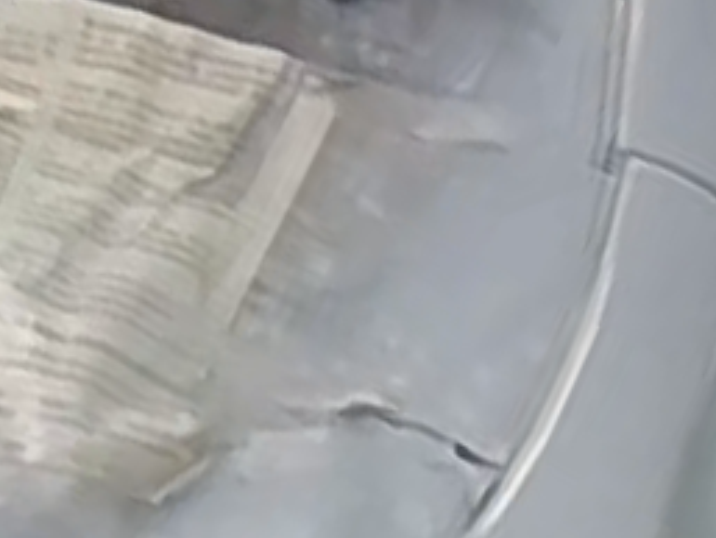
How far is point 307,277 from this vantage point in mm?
730

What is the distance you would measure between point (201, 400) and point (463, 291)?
11.8 cm

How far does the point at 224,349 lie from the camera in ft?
2.307

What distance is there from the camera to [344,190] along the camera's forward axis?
0.748 metres

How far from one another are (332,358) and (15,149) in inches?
5.73

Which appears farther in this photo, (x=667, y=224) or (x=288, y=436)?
(x=667, y=224)

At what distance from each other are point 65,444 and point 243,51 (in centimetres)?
19.3

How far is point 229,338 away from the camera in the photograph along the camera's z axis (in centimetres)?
70.6

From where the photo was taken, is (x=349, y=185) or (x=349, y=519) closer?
(x=349, y=519)

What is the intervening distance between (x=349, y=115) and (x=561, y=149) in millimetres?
89

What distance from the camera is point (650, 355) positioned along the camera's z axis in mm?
744

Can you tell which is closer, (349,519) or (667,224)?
(349,519)

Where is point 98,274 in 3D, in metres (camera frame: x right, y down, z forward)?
(-0.096, 0.002, 0.689)

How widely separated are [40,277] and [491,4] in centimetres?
22.7

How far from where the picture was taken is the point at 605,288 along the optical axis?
735mm

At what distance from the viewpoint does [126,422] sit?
66.6 cm

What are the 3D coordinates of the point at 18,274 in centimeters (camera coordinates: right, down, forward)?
(-12.4, 0.2, 67.7)

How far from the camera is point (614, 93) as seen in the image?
0.762 m

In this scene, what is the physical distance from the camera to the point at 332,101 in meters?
0.760

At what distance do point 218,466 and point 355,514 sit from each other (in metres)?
0.053

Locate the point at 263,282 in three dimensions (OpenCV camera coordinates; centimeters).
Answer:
(-3.7, 0.6, 72.7)
